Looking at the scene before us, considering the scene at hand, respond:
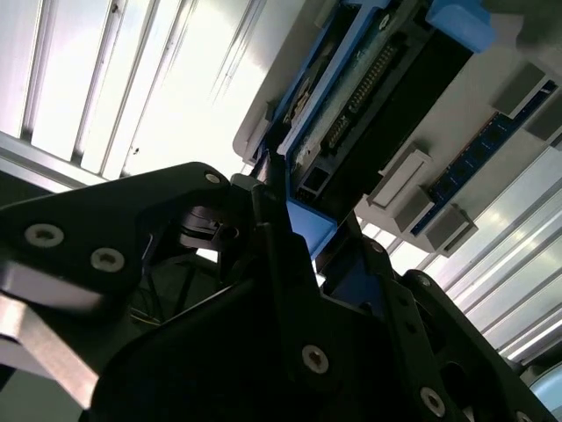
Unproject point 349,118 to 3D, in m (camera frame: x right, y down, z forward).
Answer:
(0.023, -0.029, 0.112)

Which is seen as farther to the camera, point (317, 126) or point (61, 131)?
point (61, 131)

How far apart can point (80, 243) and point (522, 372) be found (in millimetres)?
509

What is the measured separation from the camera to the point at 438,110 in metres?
0.250

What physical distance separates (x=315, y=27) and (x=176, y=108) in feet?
0.380

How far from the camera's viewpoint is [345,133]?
11.3 centimetres

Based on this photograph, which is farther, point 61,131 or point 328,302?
point 61,131

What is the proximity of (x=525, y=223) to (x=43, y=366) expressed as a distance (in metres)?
0.361

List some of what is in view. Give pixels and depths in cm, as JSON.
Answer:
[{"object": "disk", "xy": [351, 97], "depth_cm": 11.2}]

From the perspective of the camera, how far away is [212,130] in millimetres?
271

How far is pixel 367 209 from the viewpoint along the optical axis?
29.1 centimetres

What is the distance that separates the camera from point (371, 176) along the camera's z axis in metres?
0.114

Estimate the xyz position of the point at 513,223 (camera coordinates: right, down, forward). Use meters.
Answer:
(0.210, 0.013, 0.309)

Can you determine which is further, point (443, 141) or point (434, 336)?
point (443, 141)

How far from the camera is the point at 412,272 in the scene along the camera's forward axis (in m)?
0.120

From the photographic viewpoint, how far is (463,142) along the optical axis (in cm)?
26.3

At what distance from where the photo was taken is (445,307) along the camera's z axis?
107mm

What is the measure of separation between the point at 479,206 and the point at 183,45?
0.870 ft
